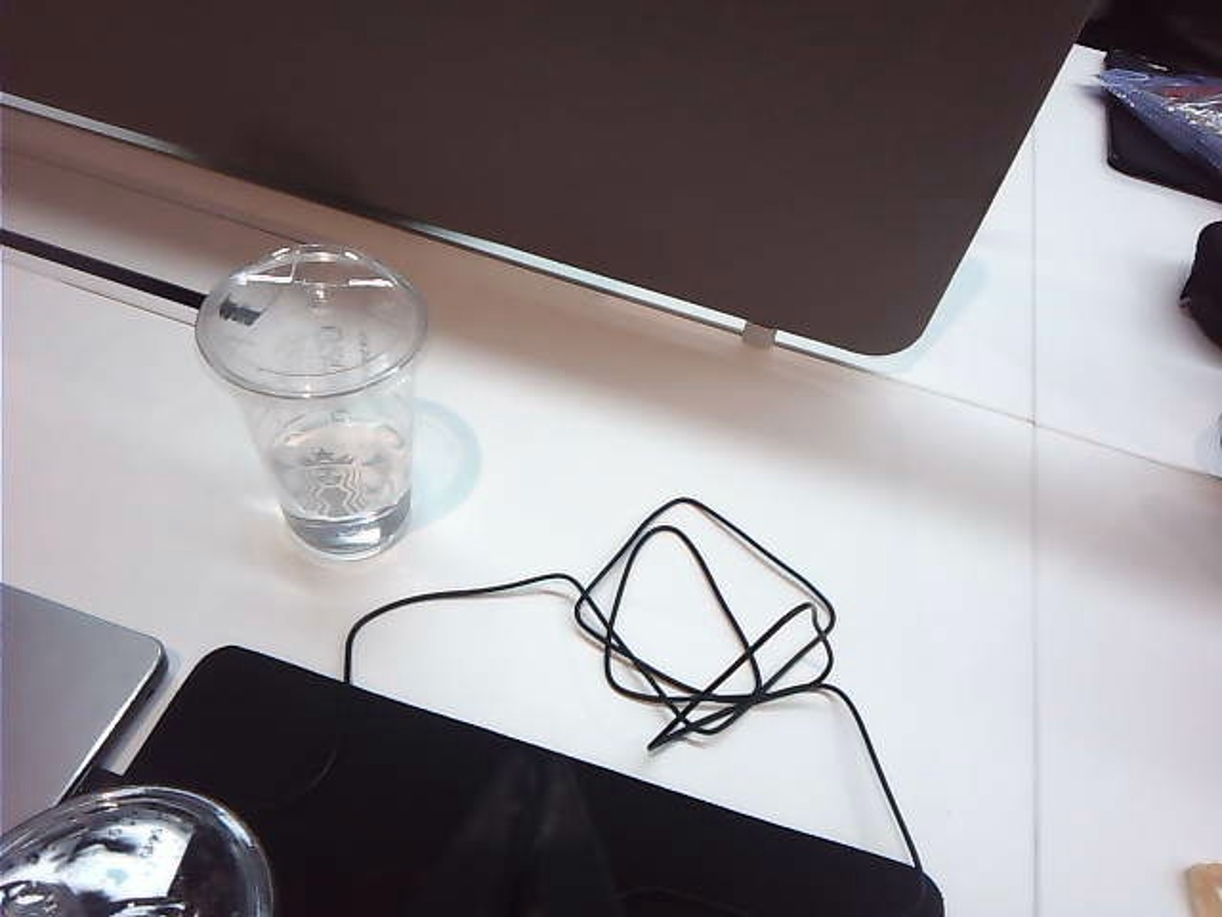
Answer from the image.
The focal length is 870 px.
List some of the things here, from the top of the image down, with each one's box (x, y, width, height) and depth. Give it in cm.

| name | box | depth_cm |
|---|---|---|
| dark desk divider panel | [0, 0, 1092, 353] | 49.9 |
| black object | [1106, 52, 116, 151] | 89.2 |
| clear plastic bag | [1098, 69, 124, 105] | 90.8 |
| clear plastic cup | [195, 245, 233, 313] | 37.5 |
| black cable | [344, 497, 584, 416] | 44.1 |
| silver laptop | [0, 586, 164, 245] | 39.0 |
| black object | [126, 648, 817, 269] | 38.8 |
| clear plastic cup | [0, 787, 273, 130] | 26.9 |

